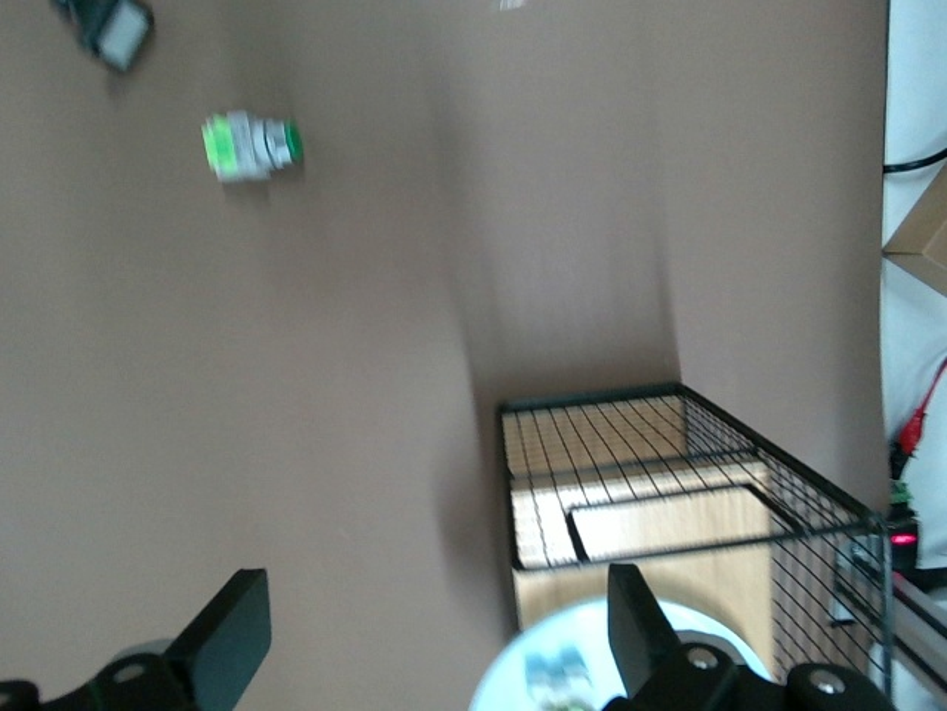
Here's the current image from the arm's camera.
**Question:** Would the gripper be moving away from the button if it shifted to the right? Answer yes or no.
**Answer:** No.

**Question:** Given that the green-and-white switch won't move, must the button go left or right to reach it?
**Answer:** Left.

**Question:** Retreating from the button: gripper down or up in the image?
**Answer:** Up.

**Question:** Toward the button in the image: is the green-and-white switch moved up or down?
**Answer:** Down.

